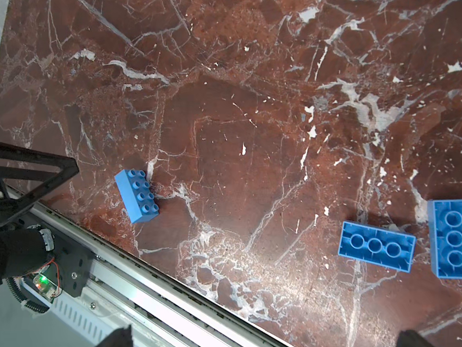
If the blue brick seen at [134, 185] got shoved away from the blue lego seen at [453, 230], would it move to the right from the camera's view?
no
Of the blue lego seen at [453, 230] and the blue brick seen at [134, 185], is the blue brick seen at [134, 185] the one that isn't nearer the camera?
yes
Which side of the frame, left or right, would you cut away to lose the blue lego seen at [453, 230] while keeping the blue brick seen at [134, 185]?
right
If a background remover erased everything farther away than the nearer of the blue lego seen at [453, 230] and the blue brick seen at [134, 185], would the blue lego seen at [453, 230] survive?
yes
